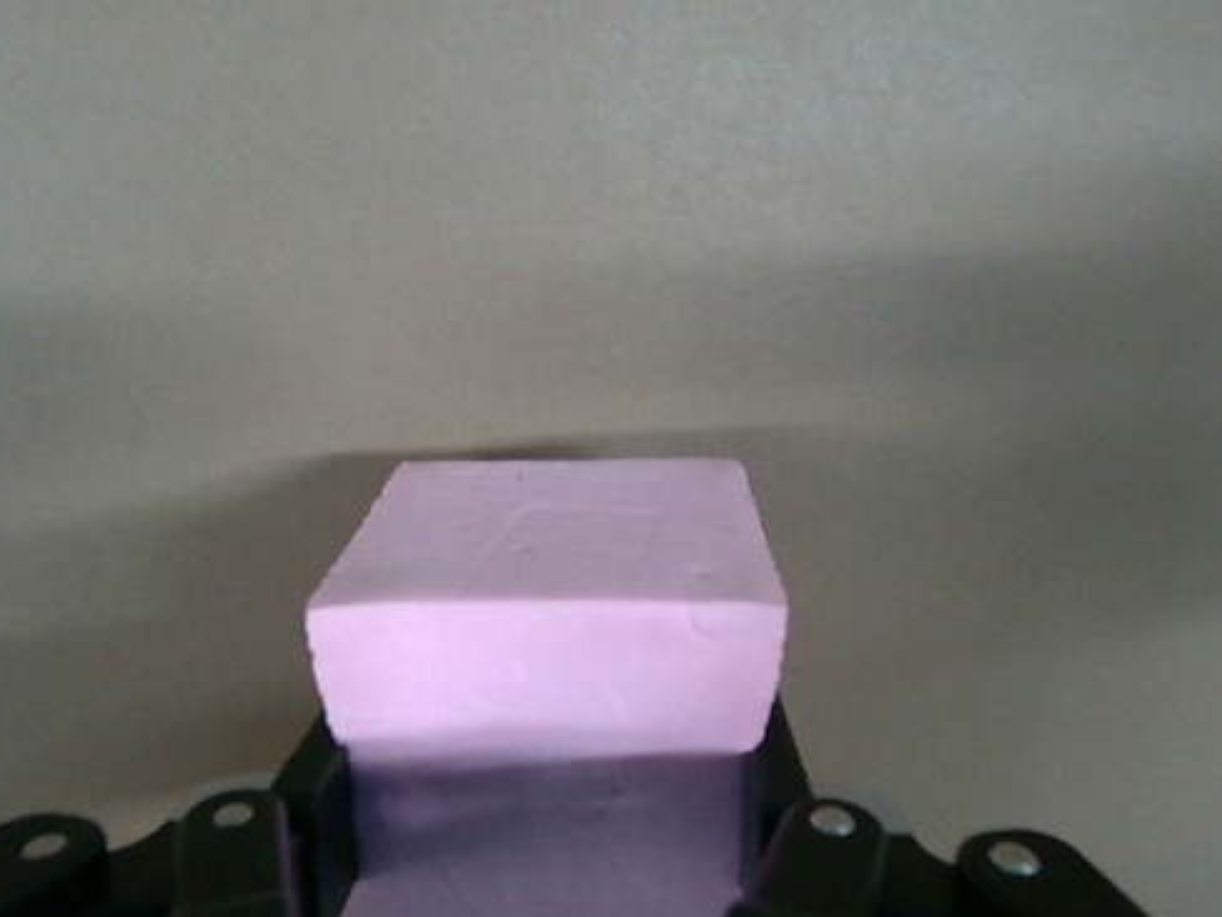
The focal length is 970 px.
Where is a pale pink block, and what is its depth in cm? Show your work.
Pixel: (529, 607)
Edges: (306, 614), (784, 607)
Apparent size = √((784 − 306)² + (614 − 607)²) = 478 px
Physical size ≈ 6.3 cm
Distance from the camera = focal length × physical size ÷ apparent size = 970 × 6.3 ÷ 478 = 12.8 cm
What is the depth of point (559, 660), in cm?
12.9
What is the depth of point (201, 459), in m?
0.20
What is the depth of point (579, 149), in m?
0.21
